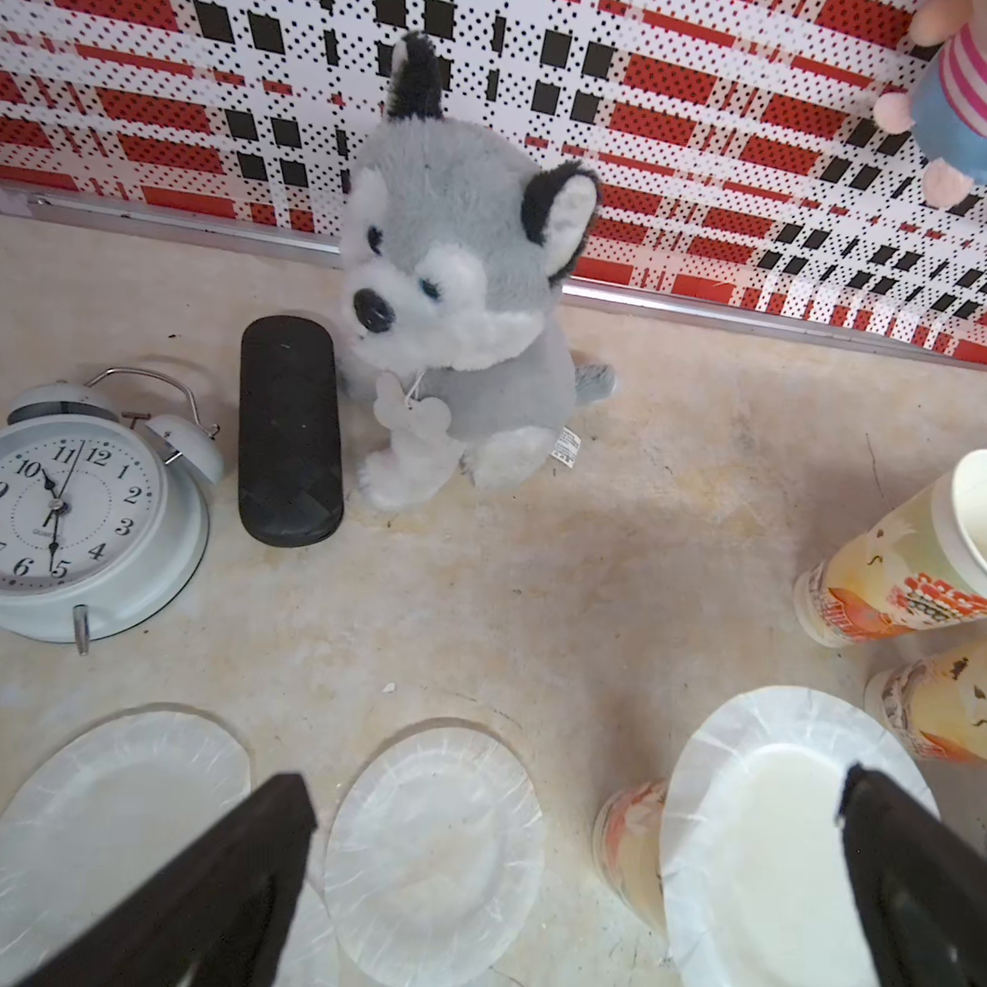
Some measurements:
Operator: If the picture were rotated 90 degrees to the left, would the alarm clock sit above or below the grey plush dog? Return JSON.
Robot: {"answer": "below"}
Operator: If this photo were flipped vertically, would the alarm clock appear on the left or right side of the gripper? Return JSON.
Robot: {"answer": "left"}
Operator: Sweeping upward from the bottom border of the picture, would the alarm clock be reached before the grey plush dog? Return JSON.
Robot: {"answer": "yes"}
